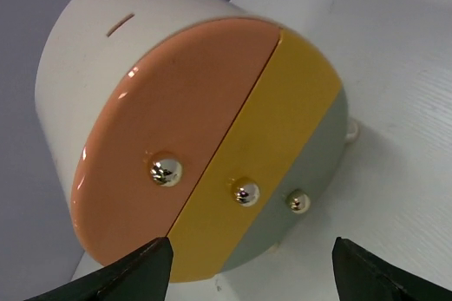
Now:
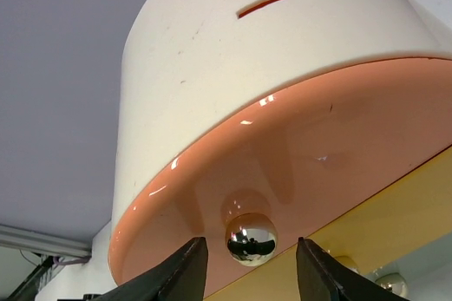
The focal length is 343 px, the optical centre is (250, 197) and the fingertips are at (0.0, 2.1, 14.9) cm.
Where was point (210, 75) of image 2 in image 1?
[97, 77]
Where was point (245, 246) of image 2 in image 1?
[162, 174]
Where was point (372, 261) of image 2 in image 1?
[269, 179]
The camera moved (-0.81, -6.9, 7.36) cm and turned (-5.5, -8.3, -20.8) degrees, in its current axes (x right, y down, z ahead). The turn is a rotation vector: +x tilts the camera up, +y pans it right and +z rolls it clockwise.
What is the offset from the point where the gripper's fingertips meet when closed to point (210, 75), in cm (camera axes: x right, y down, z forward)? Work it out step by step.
Match in image 1: (97, 77)
Lens distortion: small
With the camera's turn undone = (97, 77) rotated by (5.5, 8.3, 20.8) degrees = (204, 7)
Shift in y = 7 - 75 = -68 px
Pixels from centre = 7 - 197 = -190 px
Depth = (focal length * move down - pixels from centre * move ahead) / shift = (343 * (-6.9) - (-190) * 7.36) / (-68) = (-2366.7 - (-1398.4)) / (-68) = -968.3 / (-68) = 14.2 cm
Right of the camera = (x - centre x) * depth / focal length = (210 - 250) * 14.2 / 343 = -1.7 cm
Down from the camera = (y - centre y) * depth / focal length = (75 - 197) * 14.2 / 343 = -5.1 cm
Offset = (right, down, depth) - fingertips = (-1.7, -5.1, 14.2) - (0.0, 2.1, 14.9) = (-1.7, -7.2, -0.7) cm
Between the fingers? no
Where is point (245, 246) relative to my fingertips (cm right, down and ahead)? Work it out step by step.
Match in image 1: (162, 174)
Lens distortion: small
With the camera's turn undone = (162, 174) rotated by (5.5, 8.3, 20.8) degrees = (231, 121)
Shift in y = 121 - 246 = -125 px
Pixels from centre = 121 - 197 = -76 px
Depth = (focal length * move down - pixels from centre * move ahead) / shift = (343 * (-6.9) - (-76) * 7.36) / (-125) = (-2366.7 - (-559.36)) / (-125) = -1807.34 / (-125) = 14.5 cm
Right of the camera = (x - centre x) * depth / focal length = (245 - 250) * 14.5 / 343 = -0.2 cm
Down from the camera = (y - centre y) * depth / focal length = (246 - 197) * 14.5 / 343 = 2.1 cm
Offset = (right, down, depth) - fingertips = (-0.2, 2.1, 14.5) - (0.0, 2.1, 14.9) = (-0.2, 0.0, -0.4) cm
Between the fingers? yes
